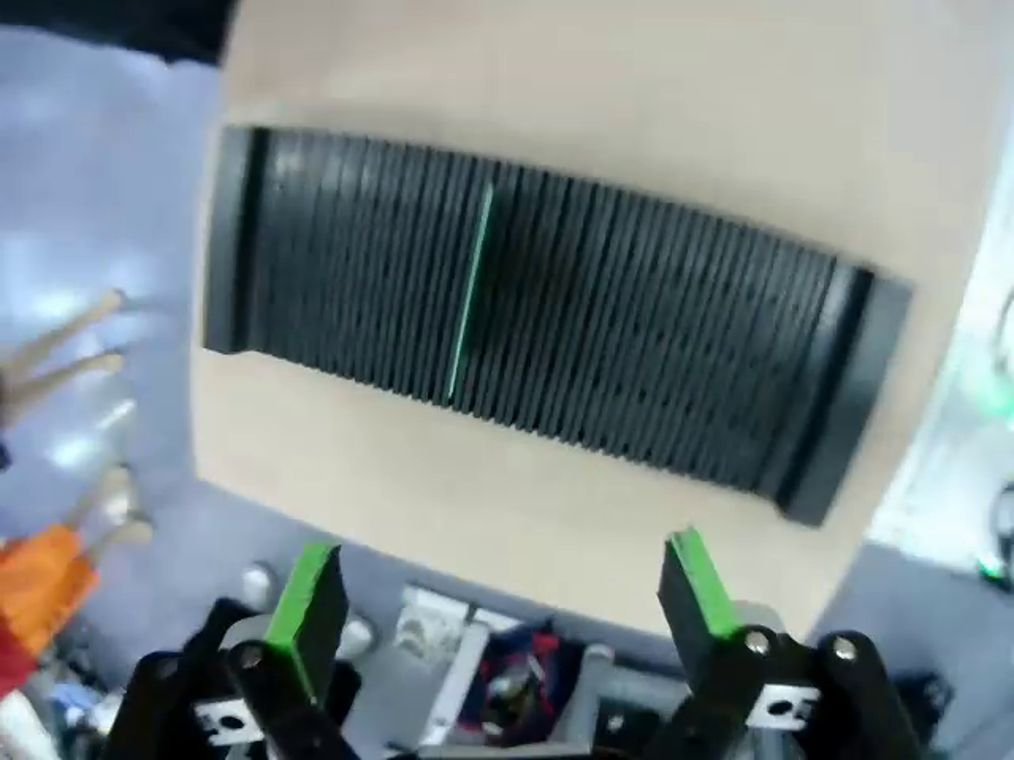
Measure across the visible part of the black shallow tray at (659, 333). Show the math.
Physical span ≈ 17.3 cm
Opposite edges: (506, 423), (578, 179)
Span in the image = √((578 − 506)² + (423 − 179)²) = 254 px
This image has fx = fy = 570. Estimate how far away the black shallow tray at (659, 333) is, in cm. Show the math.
Distance from the camera = focal length × physical span ÷ span in the image = 570 × 17.3 ÷ 254 = 38.8 cm
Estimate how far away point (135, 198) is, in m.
1.469
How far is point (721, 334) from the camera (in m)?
0.346
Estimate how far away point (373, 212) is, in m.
0.379
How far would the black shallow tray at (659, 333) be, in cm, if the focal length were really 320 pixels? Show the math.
Distance from the camera = focal length × physical span ÷ span in the image = 320 × 17.3 ÷ 254 = 21.8 cm
